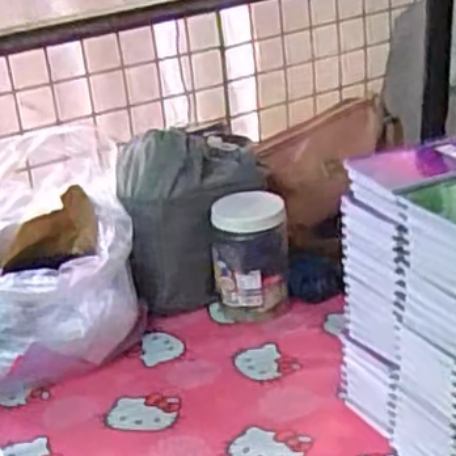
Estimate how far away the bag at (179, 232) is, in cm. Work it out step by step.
Opposite edges: (181, 128), (181, 311)
Real size ≈ 25.6 cm
Size in pixels = 311 - 128 = 183 px
Focal length ≈ 820 px
Depth = focal length × real size / size in pixels = 820 × 25.6 / 183 = 114.7 cm
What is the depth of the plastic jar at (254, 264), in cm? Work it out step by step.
Opposite edges: (246, 191), (254, 321)
Real size ≈ 17.9 cm
Size in pixels = √((254 - 246)² + (321 - 191)²) = 130 px
Depth = focal length × real size / size in pixels = 820 × 17.9 / 130 = 112.9 cm
